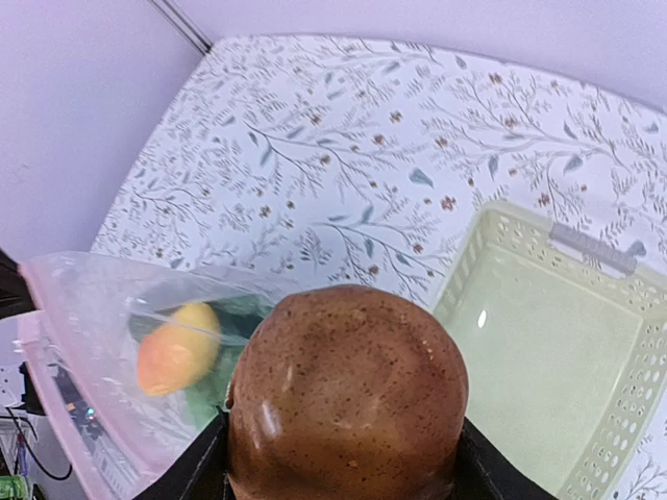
- The brown potato at (x=347, y=391) is how far from the camera?
(A) 147 millimeters (B) 691 millimeters (C) 319 millimeters (D) 68 millimeters
- D
- The surface at (x=48, y=388) is how far from the camera?
(A) 123 millimeters (B) 180 millimeters (C) 85 millimeters
- B
- The surface at (x=166, y=250) is how far from the camera?
(A) 503 millimeters (B) 795 millimeters
- A
- The surface at (x=459, y=195) is how far from the camera?
(A) 358 millimeters (B) 533 millimeters (C) 795 millimeters (D) 1184 millimeters
- A
- The surface at (x=623, y=342) is how far from the camera?
(A) 250 millimeters (B) 471 millimeters (C) 132 millimeters
- A
